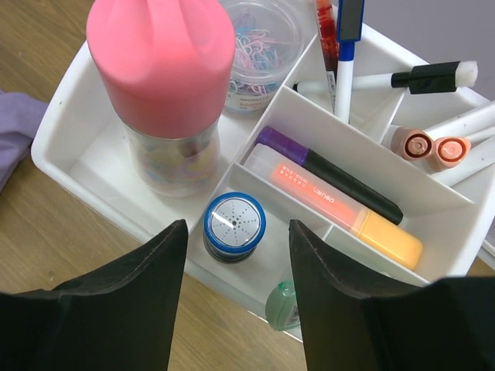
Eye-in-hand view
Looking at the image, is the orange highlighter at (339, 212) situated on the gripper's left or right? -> Looks like right.
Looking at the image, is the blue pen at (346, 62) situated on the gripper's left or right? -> Looks like right.
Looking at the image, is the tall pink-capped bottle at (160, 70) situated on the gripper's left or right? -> Looks like left.
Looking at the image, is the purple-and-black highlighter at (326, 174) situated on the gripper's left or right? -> Looks like right.
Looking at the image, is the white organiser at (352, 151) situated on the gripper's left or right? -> Looks like right.
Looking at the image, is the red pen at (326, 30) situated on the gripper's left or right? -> Looks like right.
